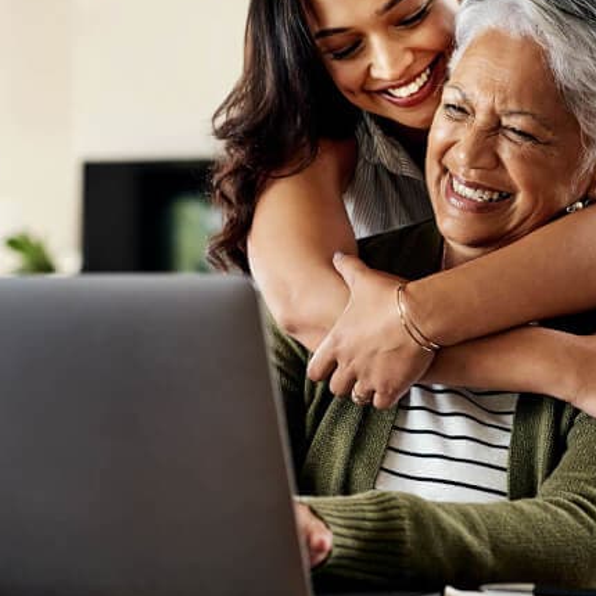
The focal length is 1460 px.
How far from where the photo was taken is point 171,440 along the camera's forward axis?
1048 mm

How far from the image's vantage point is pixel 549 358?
5.08 ft

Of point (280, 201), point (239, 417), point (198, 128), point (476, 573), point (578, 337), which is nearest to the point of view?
point (239, 417)

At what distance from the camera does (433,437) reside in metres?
1.68

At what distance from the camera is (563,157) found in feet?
5.47

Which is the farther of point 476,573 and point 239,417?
point 476,573

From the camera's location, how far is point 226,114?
210 cm

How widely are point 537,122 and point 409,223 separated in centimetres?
48

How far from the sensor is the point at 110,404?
1059 mm

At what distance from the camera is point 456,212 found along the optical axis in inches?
67.7

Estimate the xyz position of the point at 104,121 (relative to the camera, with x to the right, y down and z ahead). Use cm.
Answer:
(-79, -72, 593)

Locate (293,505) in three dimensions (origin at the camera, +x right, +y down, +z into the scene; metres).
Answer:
(0.00, 0.15, 1.03)

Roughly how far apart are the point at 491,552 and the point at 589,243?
48 centimetres

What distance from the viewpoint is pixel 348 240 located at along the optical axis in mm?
1914

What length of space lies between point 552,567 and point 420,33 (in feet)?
3.05

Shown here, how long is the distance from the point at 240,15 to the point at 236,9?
32 mm

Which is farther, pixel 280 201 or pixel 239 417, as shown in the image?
pixel 280 201

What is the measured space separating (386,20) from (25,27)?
4.54 m

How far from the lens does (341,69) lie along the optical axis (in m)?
2.08

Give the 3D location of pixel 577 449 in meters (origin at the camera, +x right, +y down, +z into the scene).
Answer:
(0.29, 0.16, 1.51)

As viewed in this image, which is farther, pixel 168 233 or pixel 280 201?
pixel 168 233

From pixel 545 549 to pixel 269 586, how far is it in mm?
372

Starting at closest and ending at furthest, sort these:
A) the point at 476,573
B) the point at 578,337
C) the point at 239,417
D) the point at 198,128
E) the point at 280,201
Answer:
the point at 239,417
the point at 476,573
the point at 578,337
the point at 280,201
the point at 198,128
